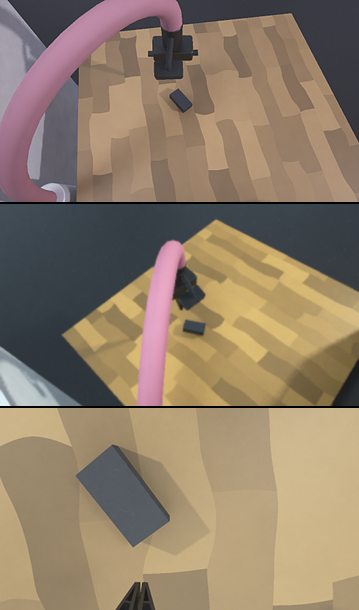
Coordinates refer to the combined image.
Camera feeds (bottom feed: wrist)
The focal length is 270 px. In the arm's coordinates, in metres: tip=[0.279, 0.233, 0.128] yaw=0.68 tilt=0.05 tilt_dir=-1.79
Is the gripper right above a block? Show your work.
Block: pixel (123, 495)
Spot straight below the gripper: (152, 540)
Error right in the image ~ -0.023 m
Error up in the image ~ 0.045 m
Image right, in the arm's axes = (cos(yaw), sin(yaw)) = (cos(0.68), sin(0.68)) = (0.778, 0.629)
Image up, in the arm's axes = (-sin(yaw), cos(yaw)) = (-0.629, 0.778)
Move = error right * image right + error up * image up = -0.023 * (0.778, 0.629) + 0.045 * (-0.629, 0.778) = (-0.046, 0.021) m
Goal = tip + move = (0.279, 0.233) + (-0.046, 0.021) = (0.233, 0.254) m
Distance to move = sqrt((-0.046)**2 + 0.021**2) = 0.051 m
Lined up (within 0.02 m)? 0.051 >= 0.02, so no
